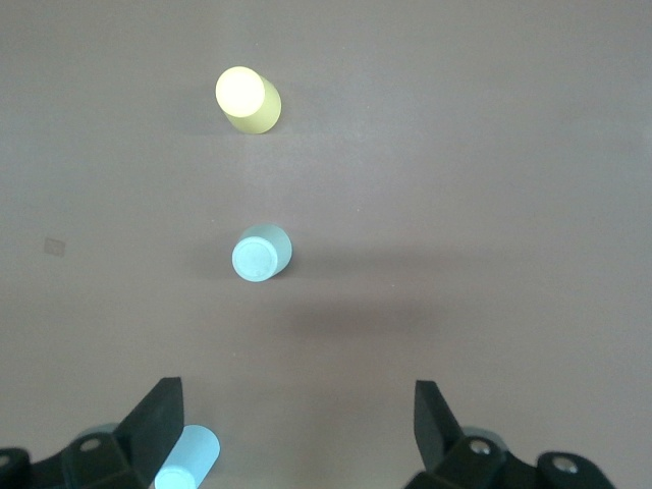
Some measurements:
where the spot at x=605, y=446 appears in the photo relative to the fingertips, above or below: below
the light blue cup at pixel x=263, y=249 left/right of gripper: left
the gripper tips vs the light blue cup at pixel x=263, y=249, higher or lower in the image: lower
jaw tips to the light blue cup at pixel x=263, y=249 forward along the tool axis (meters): 0.321
